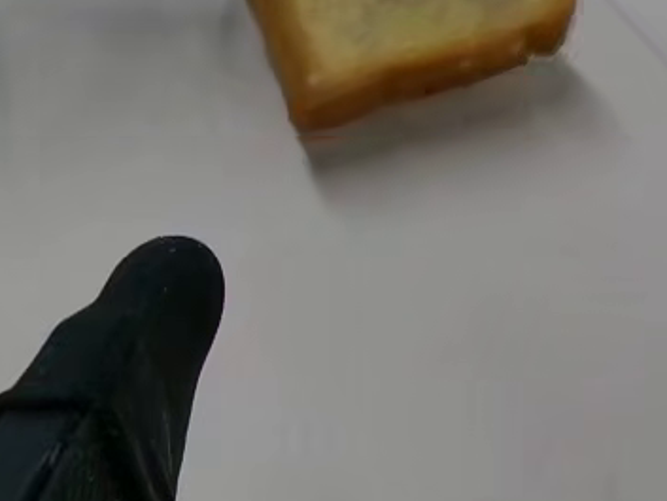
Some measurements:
Prompt: So how far away from us is the spot at (x=658, y=123) in this picture?
Response: Estimated at 347 millimetres.

Prompt: Please determine how far apart the spot at (x=152, y=337) and the spot at (x=2, y=456) are.
Response: It's about 20 millimetres.

Prompt: Which object lies further away from the lens, the spot at (x=242, y=142) or the spot at (x=2, y=456)?
Response: Looks like the spot at (x=242, y=142).

Prompt: Can you estimate how far the spot at (x=121, y=231) is from the spot at (x=658, y=161)?
Response: 236 millimetres

Prompt: the spot at (x=531, y=129) or the spot at (x=152, y=337) nearer to camera
Response: The spot at (x=152, y=337) is closest.

Prompt: The spot at (x=121, y=231) is less than 100 millimetres from camera, true?
Response: nope

Prompt: How far from the camera would you say the spot at (x=658, y=161) is?
Response: 329 millimetres or so.

